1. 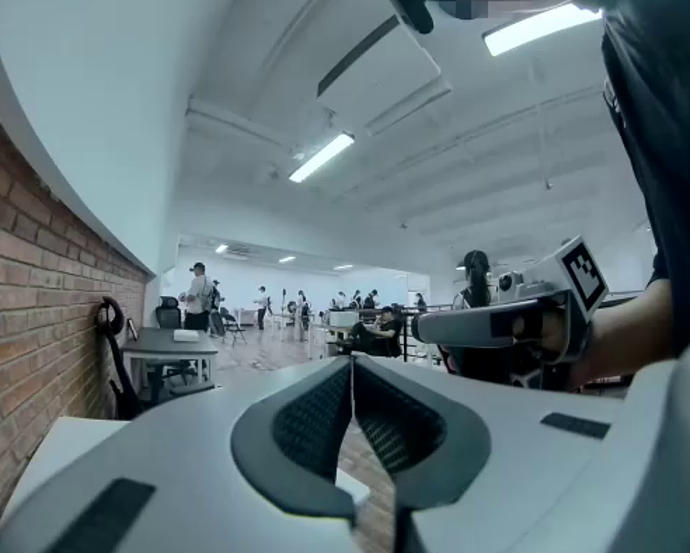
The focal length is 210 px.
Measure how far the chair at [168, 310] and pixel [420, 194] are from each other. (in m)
roughly 4.85 m
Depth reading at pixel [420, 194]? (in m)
roughly 4.05 m
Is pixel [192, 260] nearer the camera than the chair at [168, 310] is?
no
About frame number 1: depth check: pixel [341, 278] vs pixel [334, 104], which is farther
pixel [341, 278]
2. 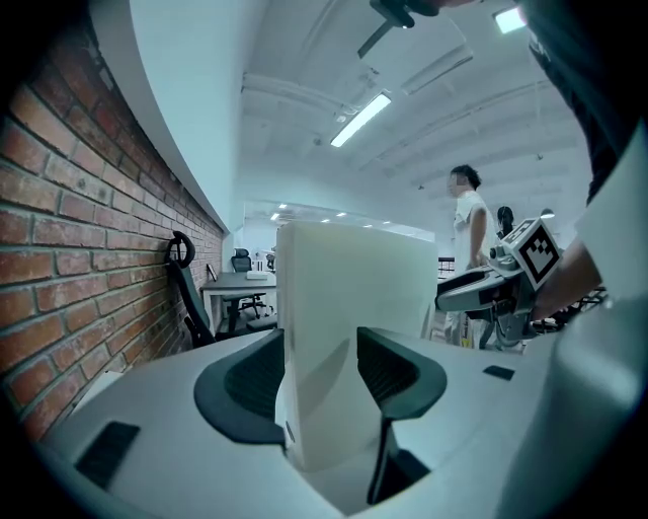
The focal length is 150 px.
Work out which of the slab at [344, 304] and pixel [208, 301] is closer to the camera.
the slab at [344, 304]
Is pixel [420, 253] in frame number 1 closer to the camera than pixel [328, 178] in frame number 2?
no
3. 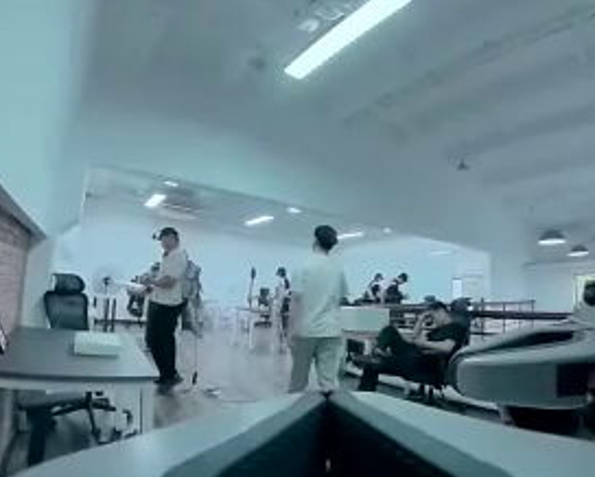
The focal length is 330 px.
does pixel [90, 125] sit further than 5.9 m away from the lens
no
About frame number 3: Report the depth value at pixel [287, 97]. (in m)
roughly 3.57 m
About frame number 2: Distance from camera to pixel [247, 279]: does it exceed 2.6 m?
no
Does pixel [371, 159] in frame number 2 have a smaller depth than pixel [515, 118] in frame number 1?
no
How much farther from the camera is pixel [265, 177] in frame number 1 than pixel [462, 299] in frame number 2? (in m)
2.99 m
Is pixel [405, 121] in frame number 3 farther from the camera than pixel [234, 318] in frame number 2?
yes
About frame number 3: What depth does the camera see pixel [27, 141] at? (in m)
roughly 1.14 m
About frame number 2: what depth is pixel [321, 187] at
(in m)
roughly 3.22 m
